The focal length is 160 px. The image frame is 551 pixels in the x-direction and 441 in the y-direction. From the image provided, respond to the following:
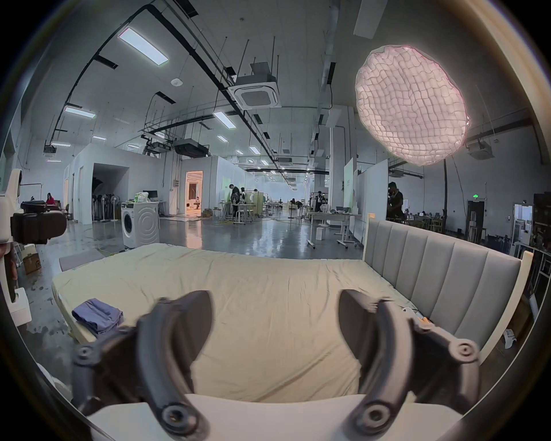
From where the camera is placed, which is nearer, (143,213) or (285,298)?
(285,298)

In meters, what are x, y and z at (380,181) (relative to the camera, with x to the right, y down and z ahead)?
(1.953, -0.724, 2.565)

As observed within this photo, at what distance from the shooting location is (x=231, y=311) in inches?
22.47

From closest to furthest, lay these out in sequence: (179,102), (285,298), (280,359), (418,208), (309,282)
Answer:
(280,359), (285,298), (309,282), (179,102), (418,208)

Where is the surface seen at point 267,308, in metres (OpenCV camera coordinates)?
(-0.034, 0.364, 0.615)

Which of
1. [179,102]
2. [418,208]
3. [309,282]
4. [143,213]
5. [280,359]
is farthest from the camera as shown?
[418,208]

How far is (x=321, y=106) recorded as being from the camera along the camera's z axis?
514.1 centimetres

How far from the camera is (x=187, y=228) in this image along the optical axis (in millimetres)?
4609

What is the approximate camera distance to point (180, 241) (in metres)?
3.256

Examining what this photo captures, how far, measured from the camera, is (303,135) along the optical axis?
7.639m

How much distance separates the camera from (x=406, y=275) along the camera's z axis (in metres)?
0.617

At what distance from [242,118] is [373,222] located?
5.147 m

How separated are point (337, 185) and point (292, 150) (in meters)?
3.417

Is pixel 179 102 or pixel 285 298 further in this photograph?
pixel 179 102

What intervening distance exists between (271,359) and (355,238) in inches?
174.39

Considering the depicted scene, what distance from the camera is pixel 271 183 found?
7.659m

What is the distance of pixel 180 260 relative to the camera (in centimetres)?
101.0

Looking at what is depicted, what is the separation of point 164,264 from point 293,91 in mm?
6685

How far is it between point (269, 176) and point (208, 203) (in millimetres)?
3161

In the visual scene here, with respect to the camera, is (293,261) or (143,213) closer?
(293,261)

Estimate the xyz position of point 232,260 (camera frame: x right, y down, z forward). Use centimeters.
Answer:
(-31.7, 29.2, 113.2)

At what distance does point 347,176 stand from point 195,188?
268.52 inches

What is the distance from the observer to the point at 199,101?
199.57 inches
